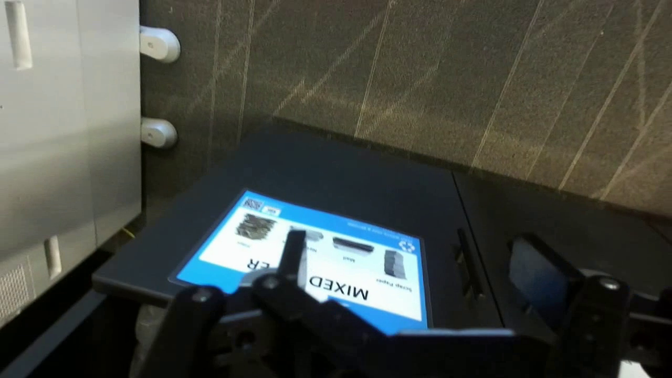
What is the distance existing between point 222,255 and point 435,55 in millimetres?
613

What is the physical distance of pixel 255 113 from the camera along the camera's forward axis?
0.96 metres

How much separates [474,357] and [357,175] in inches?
27.03

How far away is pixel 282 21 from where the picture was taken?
0.84m

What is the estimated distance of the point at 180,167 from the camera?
3.502 feet

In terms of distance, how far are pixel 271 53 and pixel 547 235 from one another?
69.5 cm

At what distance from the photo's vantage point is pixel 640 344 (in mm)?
113

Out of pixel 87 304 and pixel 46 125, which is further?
pixel 46 125

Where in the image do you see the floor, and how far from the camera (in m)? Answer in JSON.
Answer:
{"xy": [394, 78], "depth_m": 0.855}

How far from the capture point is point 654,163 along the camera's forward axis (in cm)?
84.2

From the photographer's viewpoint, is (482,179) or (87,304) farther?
(482,179)

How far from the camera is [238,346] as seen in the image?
4.50 inches

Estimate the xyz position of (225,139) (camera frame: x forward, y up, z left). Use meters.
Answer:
(1.006, 0.136, 0.292)

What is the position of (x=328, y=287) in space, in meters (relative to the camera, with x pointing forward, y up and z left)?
(0.456, -0.114, 0.010)

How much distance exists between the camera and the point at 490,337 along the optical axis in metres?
0.10

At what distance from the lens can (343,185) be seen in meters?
0.72

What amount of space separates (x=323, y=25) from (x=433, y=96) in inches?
11.25

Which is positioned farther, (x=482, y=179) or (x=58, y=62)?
(x=482, y=179)
